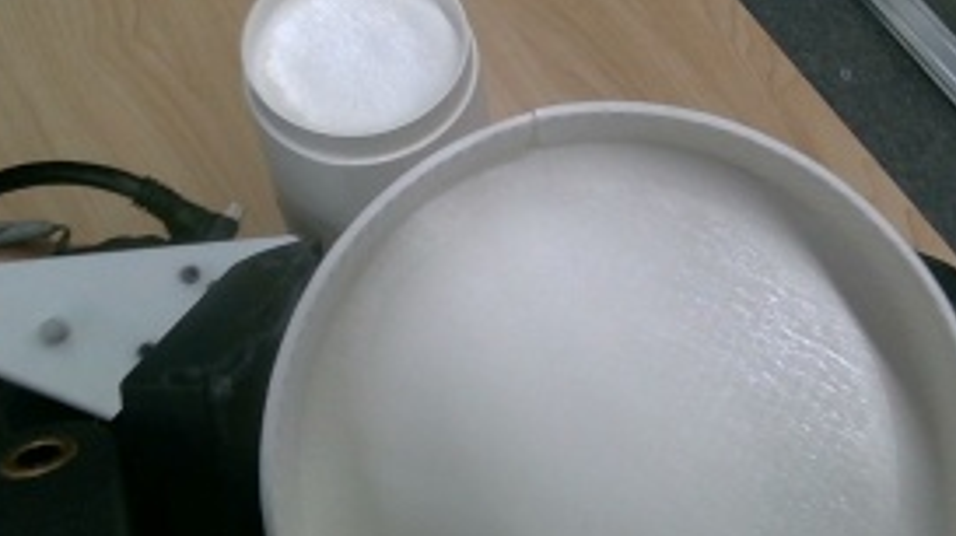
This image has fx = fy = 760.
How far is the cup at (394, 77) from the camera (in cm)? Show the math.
Real span ≈ 6.1 cm
Edges: (257, 119), (475, 54)
Apparent span = √((475 − 257)² + (119 − 54)²) = 227 px
Distance = focal length × real span ÷ apparent span = 760 × 6.1 ÷ 227 = 20.4 cm
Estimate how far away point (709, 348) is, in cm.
7.7
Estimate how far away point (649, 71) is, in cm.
48.9
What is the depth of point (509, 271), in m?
0.08
